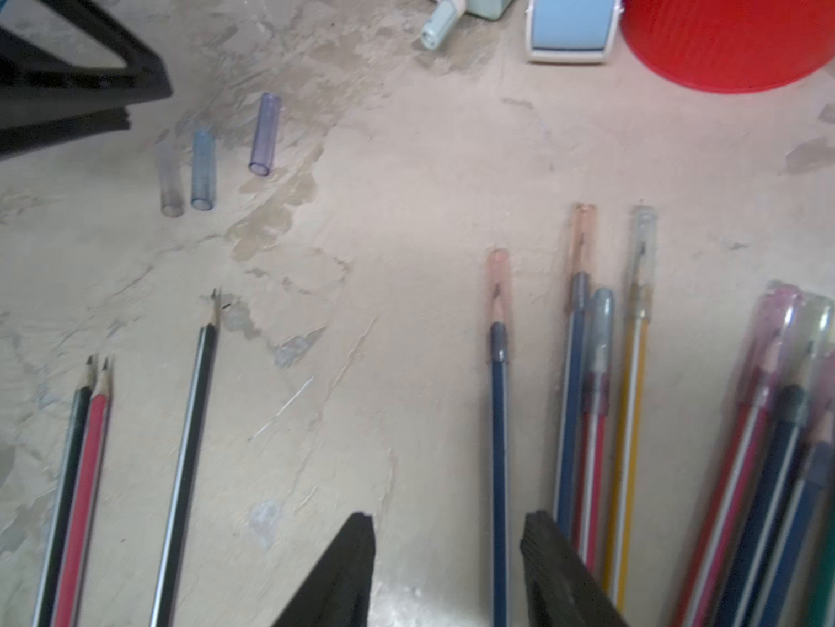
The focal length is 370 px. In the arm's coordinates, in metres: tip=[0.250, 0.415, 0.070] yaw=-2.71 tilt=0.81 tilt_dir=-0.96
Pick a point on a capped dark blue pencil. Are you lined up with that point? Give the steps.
Capped dark blue pencil: at (499, 458)
Spot straight below the gripper: (476, 514)
Gap right in the image ~ 0.010 m
Gap up in the image ~ 0.020 m
Image right, in the arm's axes = (cos(yaw), sin(yaw)) = (cos(-2.71), sin(-2.71)) = (-0.908, -0.418)
Image up, in the arm's axes = (-sin(yaw), cos(yaw)) = (0.418, -0.908)
Move = gap right * image right + gap up * image up = 0.010 * (-0.908, -0.418) + 0.020 * (0.418, -0.908) = (-0.001, -0.022) m
Target = tip + move = (0.250, 0.415) + (-0.001, -0.022) = (0.249, 0.393) m
Distance to move = sqrt((-0.001)**2 + (-0.022)**2) = 0.022 m
Lined up (within 0.02 m)? 0.022 >= 0.02, so no
